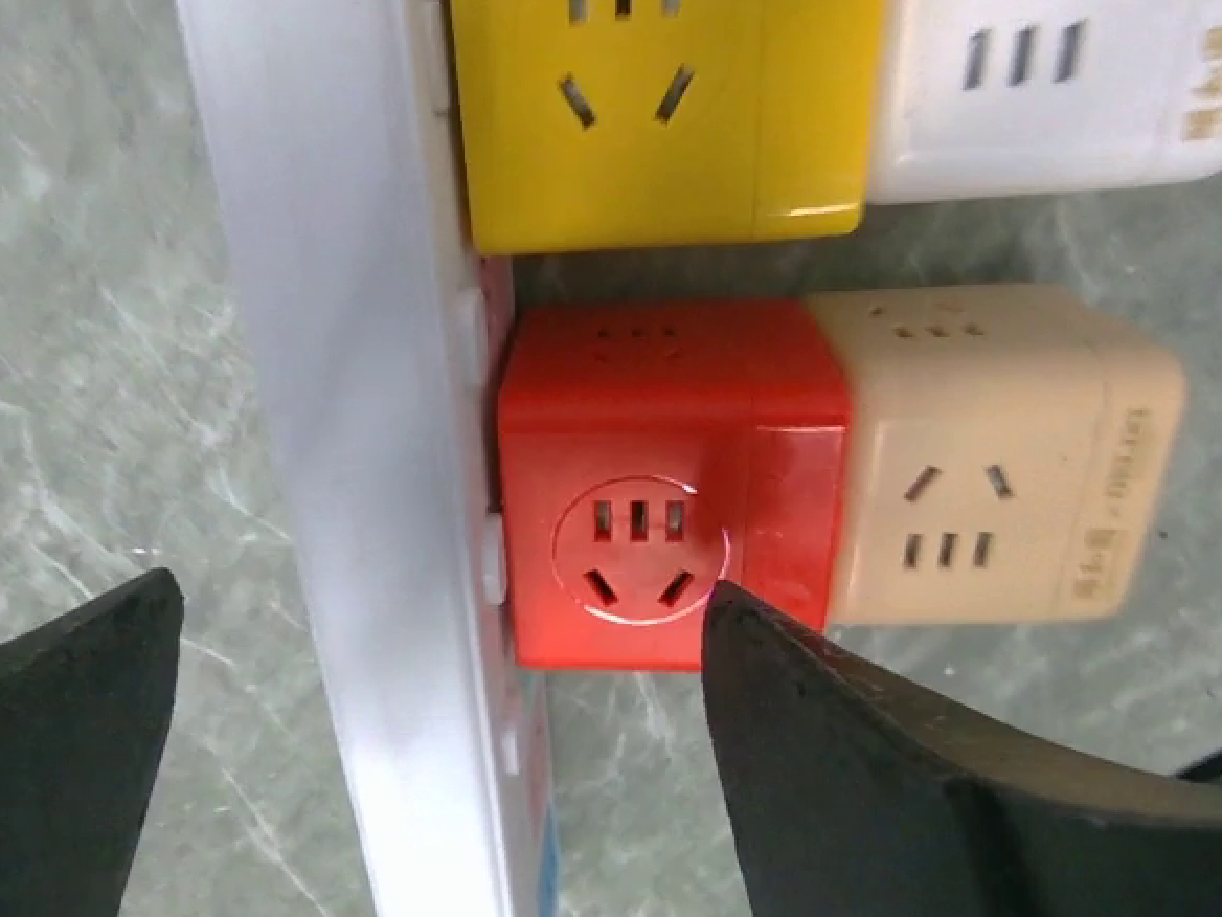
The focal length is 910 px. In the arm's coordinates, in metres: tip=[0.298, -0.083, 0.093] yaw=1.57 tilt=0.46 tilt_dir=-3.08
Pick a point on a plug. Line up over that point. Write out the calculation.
Plug: at (662, 95)
Spot straight below the gripper: (442, 593)
Offset right in the image ~ 0.031 m
Offset up in the image ~ 0.075 m
Image right, in the arm's axes = (cos(yaw), sin(yaw)) = (cos(1.57), sin(1.57)) = (0.001, 1.000)
Image up, in the arm's axes = (-sin(yaw), cos(yaw)) = (-1.000, 0.001)
Move = offset right * image right + offset up * image up = 0.031 * (0.001, 1.000) + 0.075 * (-1.000, 0.001) = (-0.075, 0.031) m
Goal = tip + move = (0.298, -0.083) + (-0.075, 0.031) = (0.223, -0.052) m
Distance to move = sqrt((-0.075)**2 + 0.031**2) = 0.081 m
Already lined up (within 0.02 m)? 0.081 >= 0.02, so no
